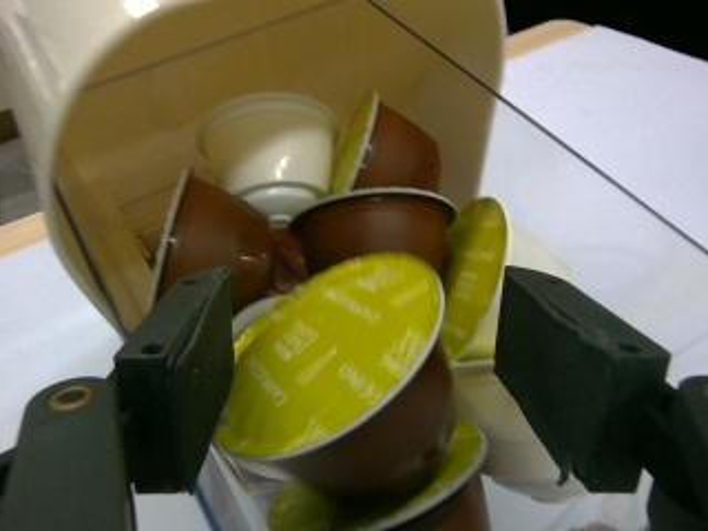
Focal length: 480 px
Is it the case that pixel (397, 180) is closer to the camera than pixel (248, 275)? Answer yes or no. No.
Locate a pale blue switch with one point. I'd need a view that shows the pale blue switch, and this one doesn't.
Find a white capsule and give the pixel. (268, 144)
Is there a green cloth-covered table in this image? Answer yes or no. No.
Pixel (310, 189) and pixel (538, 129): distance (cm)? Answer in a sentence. The segment joining pixel (310, 189) and pixel (538, 129) has a length of 32.1 cm.
